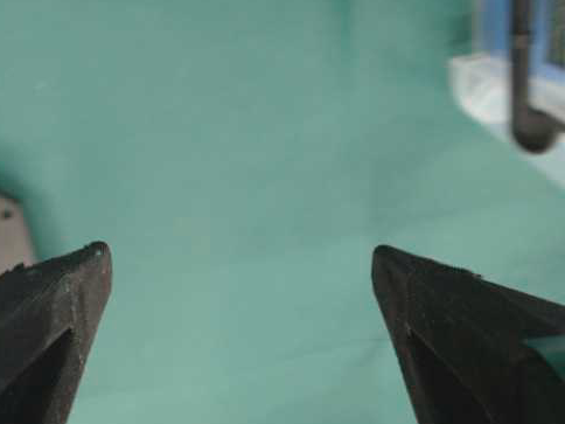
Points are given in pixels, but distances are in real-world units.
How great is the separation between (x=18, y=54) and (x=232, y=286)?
17.1cm

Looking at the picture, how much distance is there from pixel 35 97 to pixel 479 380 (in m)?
0.30

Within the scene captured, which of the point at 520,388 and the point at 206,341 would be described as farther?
the point at 206,341

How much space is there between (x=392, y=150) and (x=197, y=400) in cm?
19.2

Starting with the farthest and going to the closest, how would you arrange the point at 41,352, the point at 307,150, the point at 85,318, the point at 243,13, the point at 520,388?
the point at 307,150 → the point at 243,13 → the point at 85,318 → the point at 41,352 → the point at 520,388

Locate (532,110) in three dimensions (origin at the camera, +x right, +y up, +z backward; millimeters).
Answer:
(101, 41, -307)

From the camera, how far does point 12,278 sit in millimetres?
131

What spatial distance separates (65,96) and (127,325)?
0.14m

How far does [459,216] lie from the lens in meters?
0.44

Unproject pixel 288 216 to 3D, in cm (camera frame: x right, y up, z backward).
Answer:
(0.4, -0.3, -41.5)

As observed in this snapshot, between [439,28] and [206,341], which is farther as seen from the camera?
[206,341]

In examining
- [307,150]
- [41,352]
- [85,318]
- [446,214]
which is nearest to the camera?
[41,352]

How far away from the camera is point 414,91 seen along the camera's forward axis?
1.317 ft

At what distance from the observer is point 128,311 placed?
0.42m

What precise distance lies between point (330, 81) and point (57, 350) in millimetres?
276

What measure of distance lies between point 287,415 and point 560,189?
8.47 inches

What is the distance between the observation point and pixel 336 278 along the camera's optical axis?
17.23 inches

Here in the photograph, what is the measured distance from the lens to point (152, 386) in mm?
444

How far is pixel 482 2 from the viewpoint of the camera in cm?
38.7

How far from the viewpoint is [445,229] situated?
0.44 m

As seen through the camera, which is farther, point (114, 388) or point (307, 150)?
point (114, 388)

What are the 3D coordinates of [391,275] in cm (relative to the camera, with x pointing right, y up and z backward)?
(2.2, -1.3, -15.0)

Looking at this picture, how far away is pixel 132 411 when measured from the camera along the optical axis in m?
0.45
